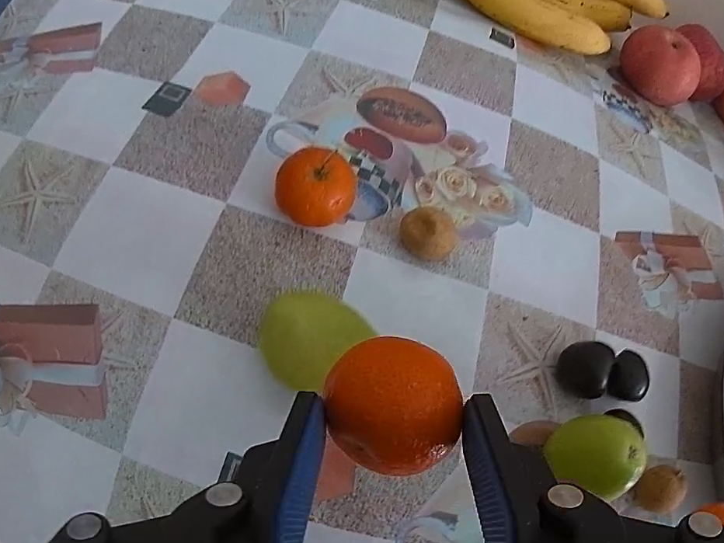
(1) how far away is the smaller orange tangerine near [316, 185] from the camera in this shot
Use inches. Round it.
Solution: The smaller orange tangerine near [316, 185] sits about 8 inches away.
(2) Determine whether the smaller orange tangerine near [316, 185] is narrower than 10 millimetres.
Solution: No
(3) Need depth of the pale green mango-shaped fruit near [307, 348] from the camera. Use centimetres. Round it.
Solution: The depth is 17 centimetres.
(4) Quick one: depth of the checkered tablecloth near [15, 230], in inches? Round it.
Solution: 7 inches, roughly.
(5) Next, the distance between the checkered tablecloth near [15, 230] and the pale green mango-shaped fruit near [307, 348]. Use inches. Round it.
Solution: About 6 inches, straight-line.
